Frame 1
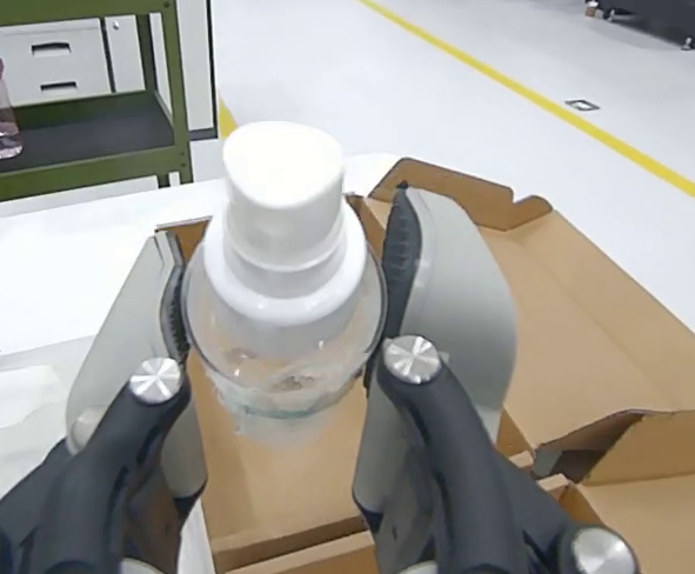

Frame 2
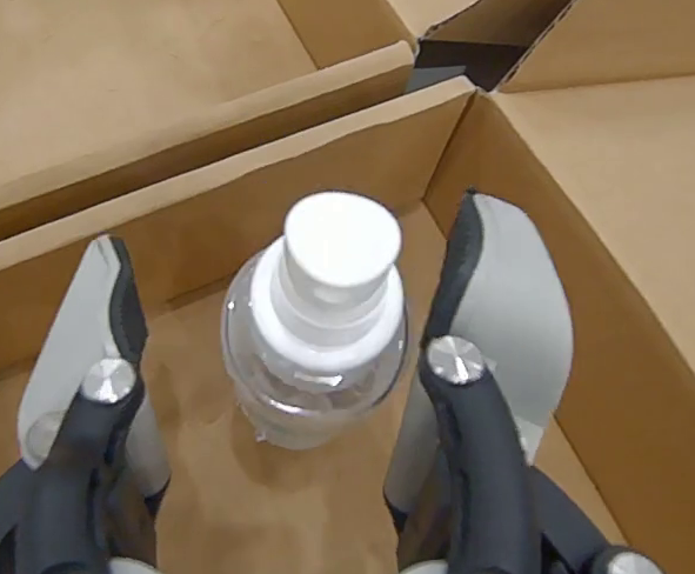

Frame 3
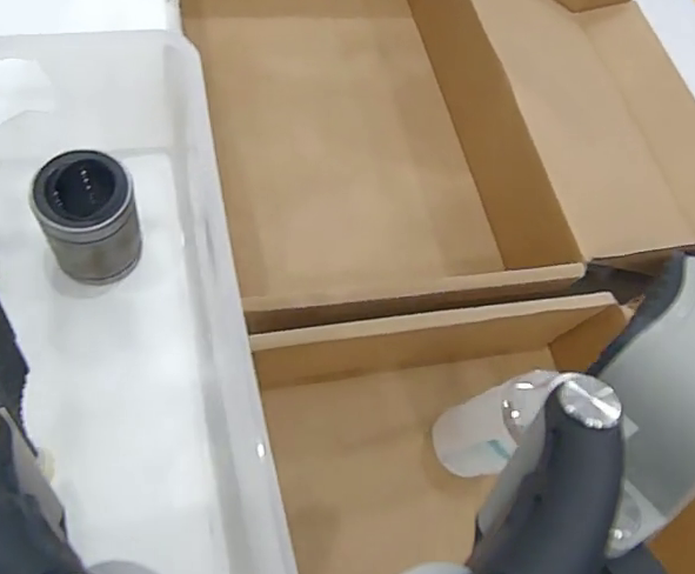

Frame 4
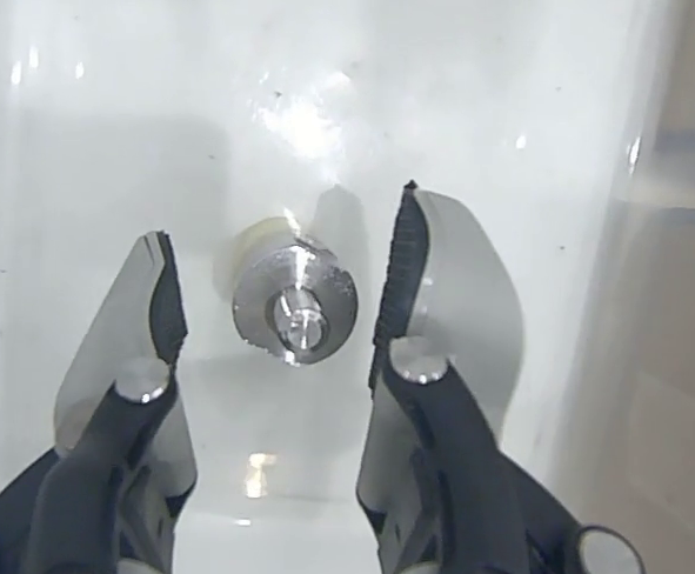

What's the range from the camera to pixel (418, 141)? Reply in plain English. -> Along the camera's viewing axis, pixel (418, 141) is 0.15 m out.
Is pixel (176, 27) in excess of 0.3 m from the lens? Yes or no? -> no
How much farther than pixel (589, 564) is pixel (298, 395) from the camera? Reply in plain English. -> Along the optical axis, pixel (298, 395) is offset behind pixel (589, 564) by 0.09 m.
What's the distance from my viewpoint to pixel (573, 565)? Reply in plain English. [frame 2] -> Along the camera's viewing axis, pixel (573, 565) is 0.08 m out.
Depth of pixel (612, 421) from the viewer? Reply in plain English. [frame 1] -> Pixel (612, 421) is at a depth of 0.36 m.
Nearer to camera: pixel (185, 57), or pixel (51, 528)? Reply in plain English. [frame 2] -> Depth-wise, of pixel (185, 57) and pixel (51, 528), the nearer is pixel (51, 528).
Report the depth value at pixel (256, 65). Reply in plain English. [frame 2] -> The camera depth at pixel (256, 65) is 0.25 m.
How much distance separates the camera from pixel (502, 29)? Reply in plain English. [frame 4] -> The camera is separated from pixel (502, 29) by 0.15 m.
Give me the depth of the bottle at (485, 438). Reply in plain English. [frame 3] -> Relative to the camera, the bottle at (485, 438) sits at a depth of 0.28 m.
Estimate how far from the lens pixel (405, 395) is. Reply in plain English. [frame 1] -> The camera depth at pixel (405, 395) is 0.09 m.
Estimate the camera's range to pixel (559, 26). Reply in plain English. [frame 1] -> The estimated depth of pixel (559, 26) from the camera is 3.50 m.
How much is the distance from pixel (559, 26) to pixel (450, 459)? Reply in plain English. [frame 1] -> The actual distance between pixel (559, 26) and pixel (450, 459) is close to 4.03 m.
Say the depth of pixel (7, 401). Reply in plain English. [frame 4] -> Measured from the camera, pixel (7, 401) is 0.15 m away.
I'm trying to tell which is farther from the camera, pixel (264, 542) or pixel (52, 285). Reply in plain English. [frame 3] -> Comparing how far pixel (264, 542) and pixel (52, 285) are from the camera, the farther is pixel (52, 285).
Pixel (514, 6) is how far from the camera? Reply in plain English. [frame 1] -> Pixel (514, 6) lies at roughly 3.80 m from the camera.
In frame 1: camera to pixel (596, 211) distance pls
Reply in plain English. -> From the lens, pixel (596, 211) is about 1.84 m away.
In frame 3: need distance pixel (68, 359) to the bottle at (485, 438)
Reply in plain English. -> A string stretched from pixel (68, 359) to the bottle at (485, 438) would measure 0.23 m.
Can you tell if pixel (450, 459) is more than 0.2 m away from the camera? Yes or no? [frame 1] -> no
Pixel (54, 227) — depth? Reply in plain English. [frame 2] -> Relative to the camera, pixel (54, 227) sits at a depth of 0.15 m.
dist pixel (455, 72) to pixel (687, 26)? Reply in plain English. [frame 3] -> In the real scene, pixel (455, 72) and pixel (687, 26) are separated by 1.74 m, point to point.
